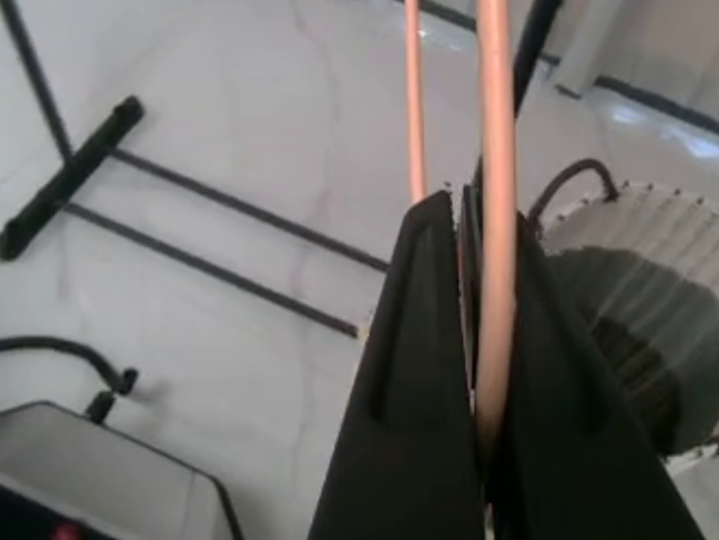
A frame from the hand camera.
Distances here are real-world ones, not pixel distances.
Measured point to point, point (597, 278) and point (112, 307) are 2.6 feet apart.
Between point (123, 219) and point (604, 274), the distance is 2.8 feet.
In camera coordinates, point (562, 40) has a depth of 5.1 feet.
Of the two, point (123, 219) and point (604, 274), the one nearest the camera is point (604, 274).
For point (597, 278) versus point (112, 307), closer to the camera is point (597, 278).
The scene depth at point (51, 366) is 3.8 feet.
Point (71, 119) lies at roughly 4.6 feet from the camera.
